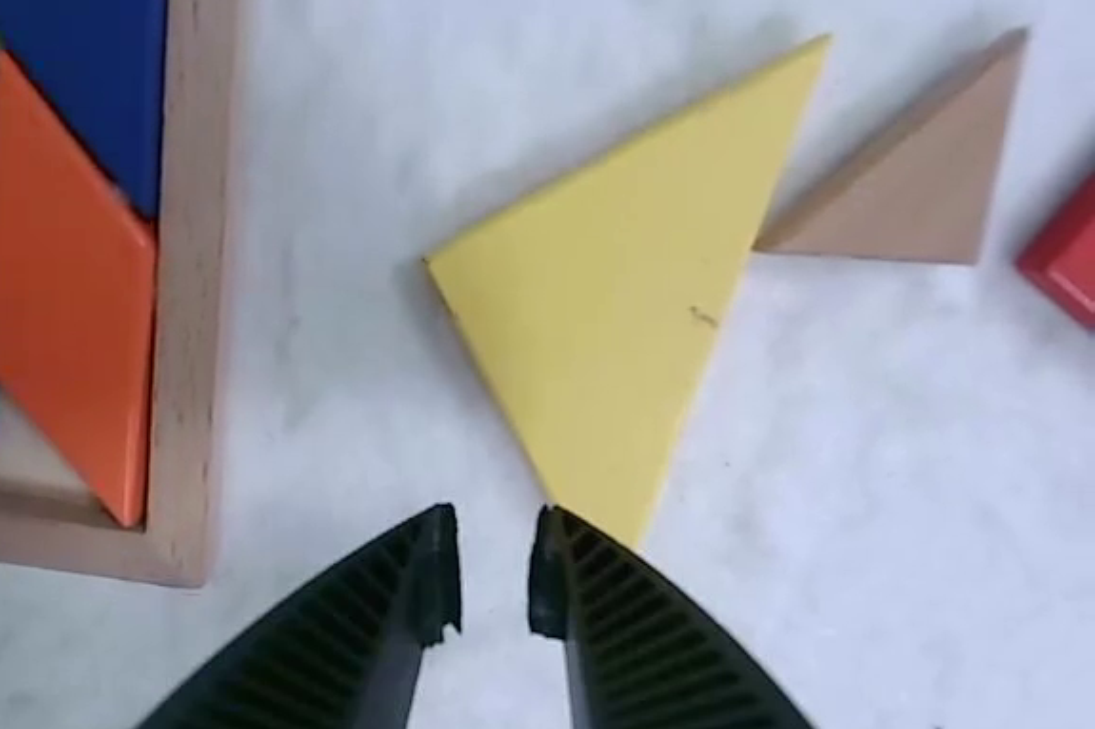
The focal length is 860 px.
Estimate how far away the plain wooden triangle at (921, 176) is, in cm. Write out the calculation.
True size ≈ 2.3 cm
Opposite edges: (880, 128), (980, 245)
Apparent size = √((980 − 880)² + (245 − 128)²) = 154 px
Depth = focal length × true size ÷ apparent size = 860 × 2.3 ÷ 154 = 12.8 cm
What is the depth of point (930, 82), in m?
0.13
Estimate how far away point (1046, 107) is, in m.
0.13
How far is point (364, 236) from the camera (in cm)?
13.8
